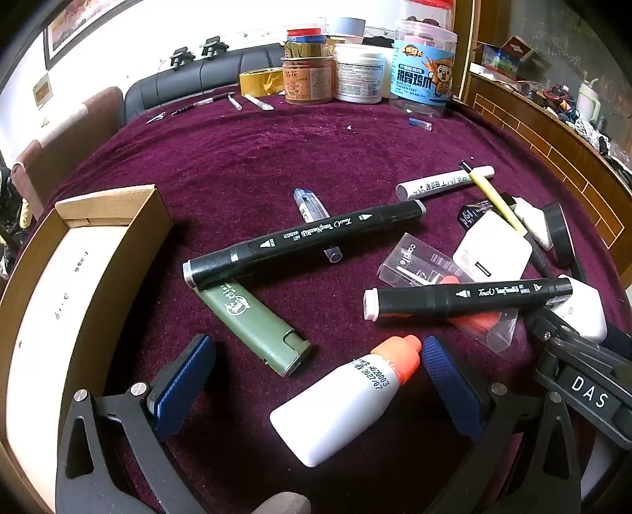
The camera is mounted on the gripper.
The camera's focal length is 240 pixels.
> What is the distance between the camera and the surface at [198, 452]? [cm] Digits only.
7.7
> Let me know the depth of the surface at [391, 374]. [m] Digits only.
0.081
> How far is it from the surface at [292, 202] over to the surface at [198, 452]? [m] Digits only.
0.166
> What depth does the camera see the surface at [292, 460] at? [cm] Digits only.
7.9
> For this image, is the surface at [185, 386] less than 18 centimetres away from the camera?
yes
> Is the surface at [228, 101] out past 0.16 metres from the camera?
yes
